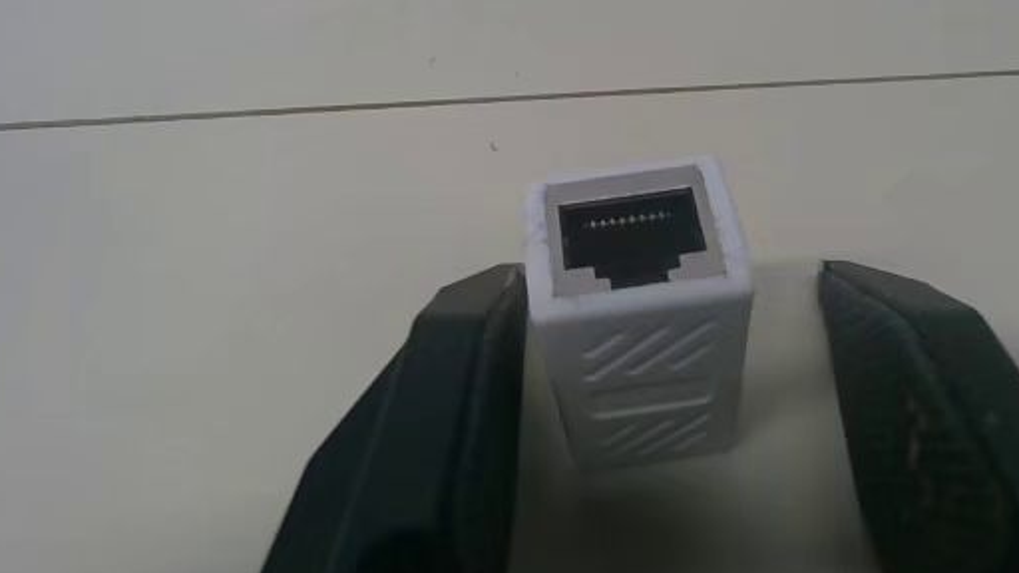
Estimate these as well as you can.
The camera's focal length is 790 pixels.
The white coupler at pixel (637, 315) length?
3.4 cm
What's the actual width across the white coupler at pixel (637, 315)?
2.2 cm
Could you estimate how far the white coupler at pixel (637, 315) is from the camera?
7.7 cm
